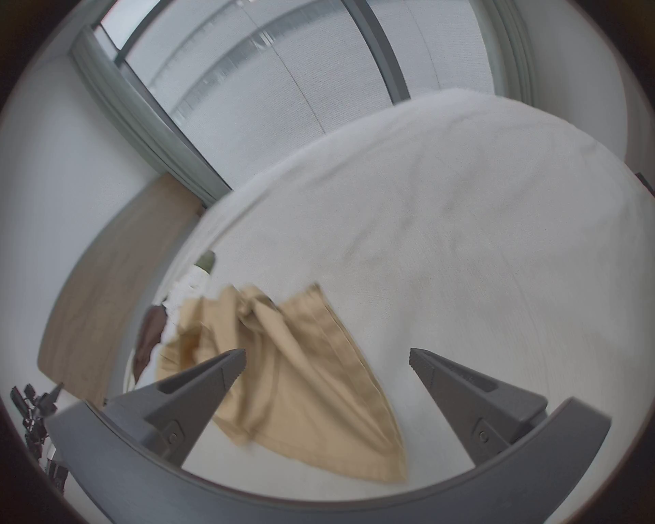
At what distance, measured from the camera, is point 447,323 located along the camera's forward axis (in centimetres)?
13.9

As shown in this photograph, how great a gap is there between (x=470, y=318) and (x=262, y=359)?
251 millimetres

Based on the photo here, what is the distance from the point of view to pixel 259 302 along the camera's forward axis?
8.43 inches

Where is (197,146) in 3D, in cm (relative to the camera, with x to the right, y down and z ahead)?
(-95.3, -85.5, 96.5)

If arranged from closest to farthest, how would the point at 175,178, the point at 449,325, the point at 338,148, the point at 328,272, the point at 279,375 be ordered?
the point at 449,325, the point at 279,375, the point at 328,272, the point at 338,148, the point at 175,178

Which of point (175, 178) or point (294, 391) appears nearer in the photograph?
point (294, 391)

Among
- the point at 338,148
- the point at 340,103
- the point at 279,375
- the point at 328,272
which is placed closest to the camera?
the point at 279,375

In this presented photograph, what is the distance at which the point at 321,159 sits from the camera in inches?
22.76

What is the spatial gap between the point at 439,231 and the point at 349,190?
214 millimetres

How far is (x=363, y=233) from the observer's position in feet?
0.856

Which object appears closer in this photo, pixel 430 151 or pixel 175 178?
pixel 430 151

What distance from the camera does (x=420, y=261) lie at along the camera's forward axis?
18.9 centimetres

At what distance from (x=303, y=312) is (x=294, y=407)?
0.376 ft

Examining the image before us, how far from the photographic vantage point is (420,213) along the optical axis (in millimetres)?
229

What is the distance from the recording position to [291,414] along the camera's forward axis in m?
0.157

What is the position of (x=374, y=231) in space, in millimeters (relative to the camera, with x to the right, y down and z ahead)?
(70, -46, 252)

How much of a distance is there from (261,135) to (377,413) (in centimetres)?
139.4

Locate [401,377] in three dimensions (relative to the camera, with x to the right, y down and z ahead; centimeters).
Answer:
(6.6, 10.3, 13.5)

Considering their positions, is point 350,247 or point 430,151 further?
point 430,151

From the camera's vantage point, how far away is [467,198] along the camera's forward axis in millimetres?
201

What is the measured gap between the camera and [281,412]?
0.535 ft

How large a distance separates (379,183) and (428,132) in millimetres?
258

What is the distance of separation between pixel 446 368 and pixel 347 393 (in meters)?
0.109
